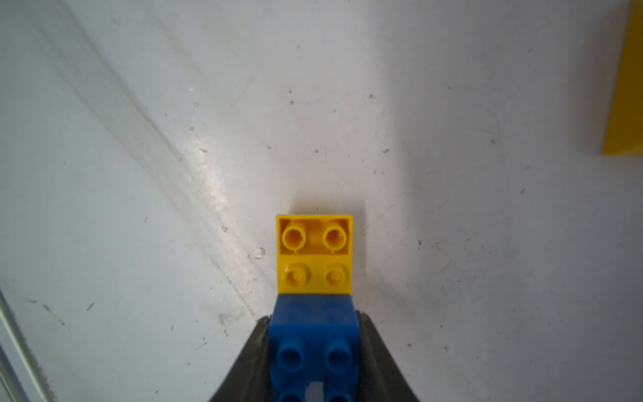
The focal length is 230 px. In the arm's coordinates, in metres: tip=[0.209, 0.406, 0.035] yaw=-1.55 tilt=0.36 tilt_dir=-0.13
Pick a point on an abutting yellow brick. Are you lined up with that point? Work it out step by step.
Abutting yellow brick: pixel (315, 254)
Spot straight below the gripper: (313, 329)
Error right in the picture ≈ 0.001 m
Error up in the picture ≈ 0.031 m
Picture right, in the arm's axes = (cos(yaw), sin(yaw)) = (cos(-1.55), sin(-1.55)) = (0.021, -1.000)
Picture up, in the arm's axes = (-sin(yaw), cos(yaw)) = (1.000, 0.021)
Move = error right × picture right + error up × picture up = 0.001 × (0.021, -1.000) + 0.031 × (1.000, 0.021) = (0.031, 0.000) m
Goal = tip + move = (0.209, 0.406) + (0.031, 0.000) = (0.240, 0.406) m
Distance to move = √(0.031² + 0.000²) = 0.031 m
Lined up (within 0.02 m)? 0.031 ≥ 0.02, so no
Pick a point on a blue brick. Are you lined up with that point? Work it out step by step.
Blue brick: pixel (313, 351)
Spot straight below the gripper: (313, 329)
Error right in the picture ≈ -0.001 m
Error up in the picture ≈ 0.006 m (measured parallel to the ground, though from here the point appears below the landing spot)
Picture right, in the arm's axes = (cos(yaw), sin(yaw)) = (cos(-1.55), sin(-1.55)) = (0.021, -1.000)
Picture up, in the arm's axes = (-sin(yaw), cos(yaw)) = (1.000, 0.021)
Move = error right × picture right + error up × picture up = -0.001 × (0.021, -1.000) + 0.006 × (1.000, 0.021) = (0.006, 0.001) m
Goal = tip + move = (0.209, 0.406) + (0.006, 0.001) = (0.215, 0.407) m
Distance to move = √(0.006² + 0.001²) = 0.006 m
Lined up (within 0.02 m)? 0.006 < 0.02, so yes
